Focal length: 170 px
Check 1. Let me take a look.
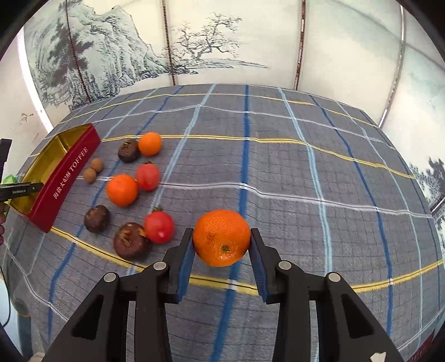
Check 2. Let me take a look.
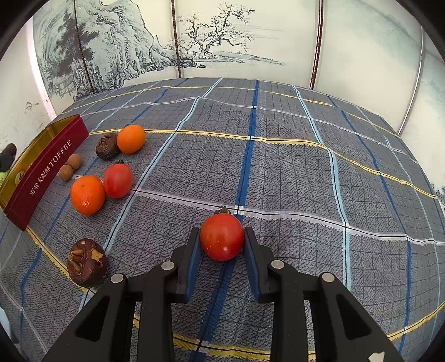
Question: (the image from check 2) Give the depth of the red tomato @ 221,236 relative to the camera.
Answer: about 10.0 cm

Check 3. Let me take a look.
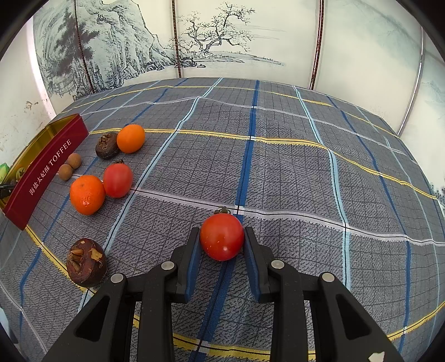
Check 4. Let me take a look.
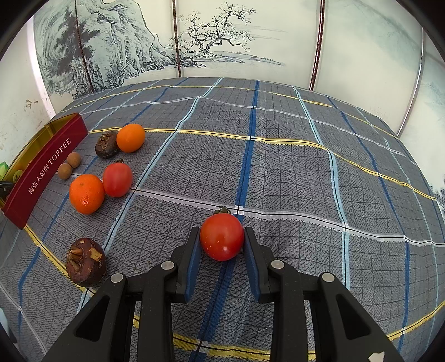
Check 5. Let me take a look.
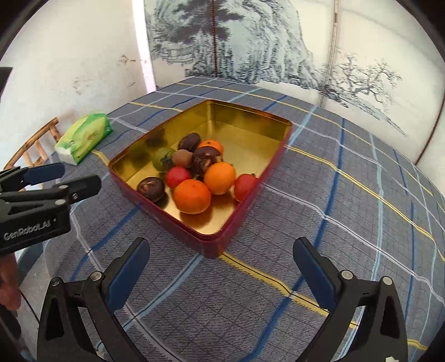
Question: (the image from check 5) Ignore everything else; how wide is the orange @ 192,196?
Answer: about 4.0 cm

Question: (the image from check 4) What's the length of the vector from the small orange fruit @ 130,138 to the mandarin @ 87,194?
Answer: about 8.9 cm

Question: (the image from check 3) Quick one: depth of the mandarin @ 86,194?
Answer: about 12.2 cm

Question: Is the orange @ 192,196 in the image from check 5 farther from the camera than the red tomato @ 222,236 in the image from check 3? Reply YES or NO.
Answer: YES

